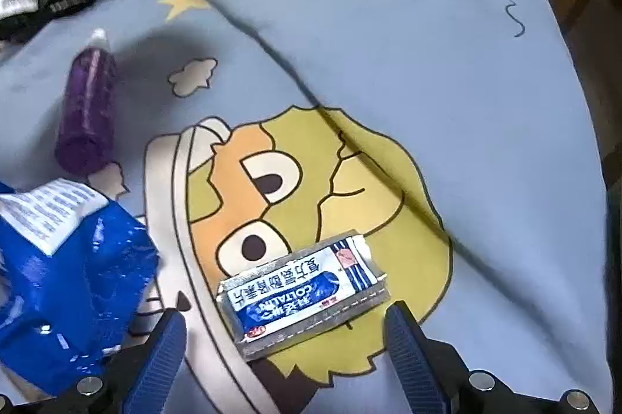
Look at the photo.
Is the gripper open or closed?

Open

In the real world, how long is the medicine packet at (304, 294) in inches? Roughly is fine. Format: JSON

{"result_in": 2}

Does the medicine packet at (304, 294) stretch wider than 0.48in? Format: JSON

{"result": true}

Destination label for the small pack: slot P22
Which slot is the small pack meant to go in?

The small pack is meant to go in slot P22.

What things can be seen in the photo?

A bottle, a crumpled plastic packet, a small printed pack, cartoon-print fabric and gripper fingers

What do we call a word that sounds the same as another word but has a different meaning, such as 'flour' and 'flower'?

It is called a homophone.

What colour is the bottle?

Purple

